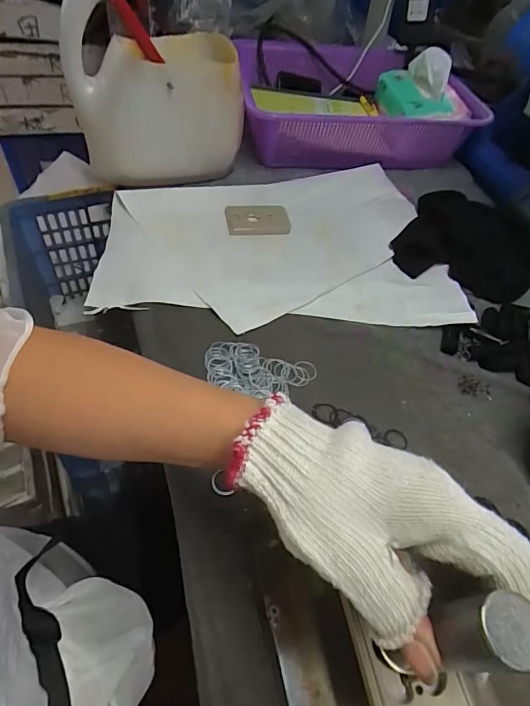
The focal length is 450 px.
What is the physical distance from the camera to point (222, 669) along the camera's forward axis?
0.266 metres

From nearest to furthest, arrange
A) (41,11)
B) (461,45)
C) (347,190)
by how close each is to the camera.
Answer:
(347,190)
(461,45)
(41,11)

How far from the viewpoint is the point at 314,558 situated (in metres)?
0.198

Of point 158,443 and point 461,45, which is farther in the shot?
point 461,45

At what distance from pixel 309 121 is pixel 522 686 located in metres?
0.594

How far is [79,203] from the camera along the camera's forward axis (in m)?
0.767

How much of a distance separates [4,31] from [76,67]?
3.674 feet

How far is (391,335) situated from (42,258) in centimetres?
66.7

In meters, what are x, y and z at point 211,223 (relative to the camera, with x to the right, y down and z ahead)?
(-0.066, -0.160, 0.549)

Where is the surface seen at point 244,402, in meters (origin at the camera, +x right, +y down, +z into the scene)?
(-0.011, 0.027, 0.246)

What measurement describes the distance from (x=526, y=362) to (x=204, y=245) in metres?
0.369

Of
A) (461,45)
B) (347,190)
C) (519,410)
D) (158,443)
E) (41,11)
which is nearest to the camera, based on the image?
(158,443)

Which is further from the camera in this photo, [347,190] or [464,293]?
[347,190]

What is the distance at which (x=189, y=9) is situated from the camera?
30.49 inches

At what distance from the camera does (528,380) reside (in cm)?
44.1

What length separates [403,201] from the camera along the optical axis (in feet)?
1.913

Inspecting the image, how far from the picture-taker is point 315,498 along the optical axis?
0.201 meters

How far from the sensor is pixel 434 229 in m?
0.535

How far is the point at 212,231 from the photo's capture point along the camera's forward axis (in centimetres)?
54.1

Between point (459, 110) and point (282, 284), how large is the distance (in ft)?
1.253

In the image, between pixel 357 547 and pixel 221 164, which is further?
pixel 221 164

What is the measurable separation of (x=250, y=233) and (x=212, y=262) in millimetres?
72

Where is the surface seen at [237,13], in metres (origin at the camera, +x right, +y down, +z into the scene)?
(-0.051, -0.630, 0.827)
